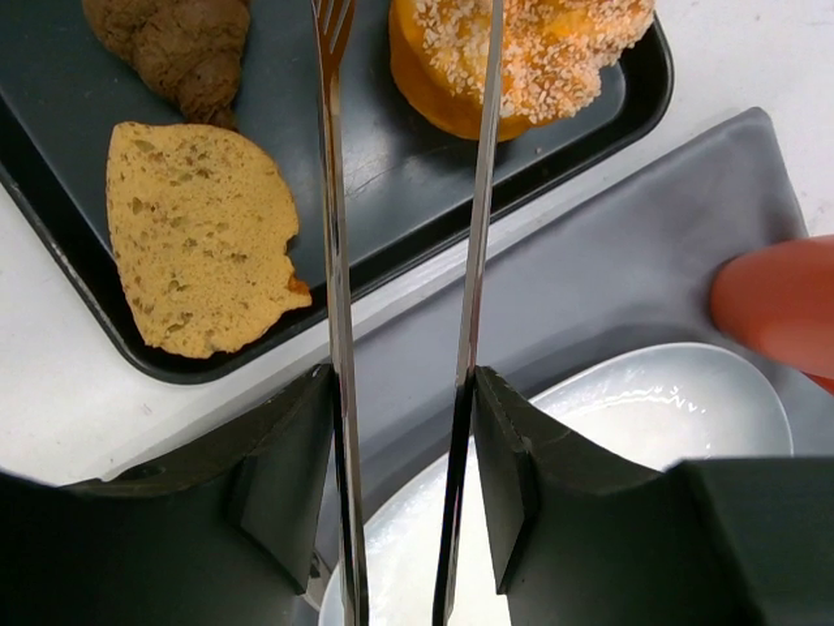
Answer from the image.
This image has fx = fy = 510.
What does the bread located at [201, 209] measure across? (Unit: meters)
0.088 meters or so.
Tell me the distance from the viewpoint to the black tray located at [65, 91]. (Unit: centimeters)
It's about 25.2 centimeters away.
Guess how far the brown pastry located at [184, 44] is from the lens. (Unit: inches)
The depth is 8.9 inches.
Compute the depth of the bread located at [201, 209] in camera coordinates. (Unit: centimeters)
Roughly 24.0 centimeters from the viewpoint.
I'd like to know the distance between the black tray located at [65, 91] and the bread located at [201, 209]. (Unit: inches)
Roughly 3.8 inches in a straight line.
